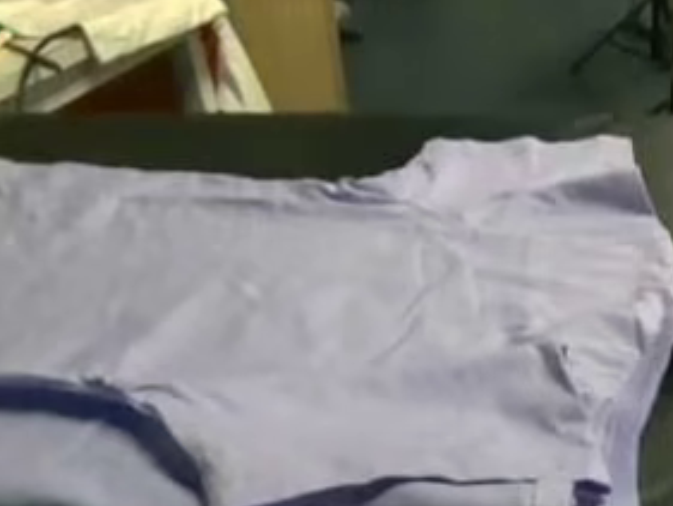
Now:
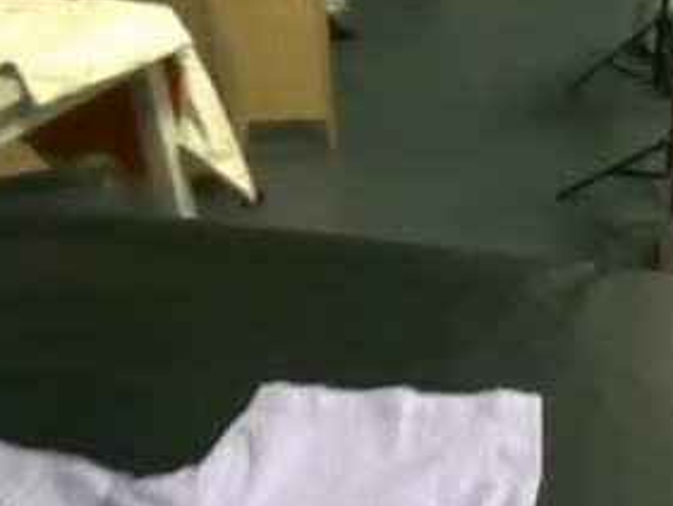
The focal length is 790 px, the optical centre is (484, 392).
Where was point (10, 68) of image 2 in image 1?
[77, 29]
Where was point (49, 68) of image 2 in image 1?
[108, 30]
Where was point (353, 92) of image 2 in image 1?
[362, 88]
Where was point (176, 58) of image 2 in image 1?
[213, 27]
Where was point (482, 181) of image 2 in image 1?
hidden
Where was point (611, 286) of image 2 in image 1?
[627, 126]
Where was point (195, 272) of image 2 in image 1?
[272, 143]
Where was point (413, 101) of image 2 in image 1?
[420, 92]
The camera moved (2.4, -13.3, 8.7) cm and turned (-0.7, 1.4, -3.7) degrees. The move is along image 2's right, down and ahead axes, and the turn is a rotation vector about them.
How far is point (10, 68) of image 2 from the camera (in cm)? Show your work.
In image 1: (77, 29)
Lens distortion: small
With the camera's turn undone = (77, 29) rotated by (0.7, -1.4, 3.7) degrees = (75, -14)
Parallax in y = -14 - 68 = -82 px
Pixels from centre = -14 - 392 = -406 px
Depth = (focal length * move down - pixels from centre * move ahead) / parallax = (790 * (-13.3) - (-406) * 8.7) / (-82) = (-10507 - (-3532.2)) / (-82) = -6974.8 / (-82) = 85.1 cm
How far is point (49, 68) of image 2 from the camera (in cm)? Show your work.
In image 1: (108, 30)
Lens distortion: small
With the camera's turn undone = (108, 30) rotated by (0.7, -1.4, 3.7) degrees = (107, -11)
Parallax in y = -11 - 68 = -79 px
Pixels from centre = -11 - 392 = -403 px
Depth = (focal length * move down - pixels from centre * move ahead) / parallax = (790 * (-13.3) - (-403) * 8.7) / (-79) = (-10507 - (-3506.1)) / (-79) = -7000.9 / (-79) = 88.6 cm
